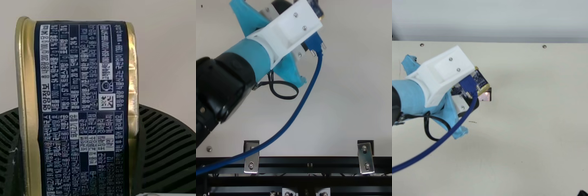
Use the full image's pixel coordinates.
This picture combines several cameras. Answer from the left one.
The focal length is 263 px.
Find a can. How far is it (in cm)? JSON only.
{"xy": [81, 120], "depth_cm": 10.4}
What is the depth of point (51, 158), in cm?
10.5
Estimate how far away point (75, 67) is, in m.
0.102
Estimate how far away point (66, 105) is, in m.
0.103
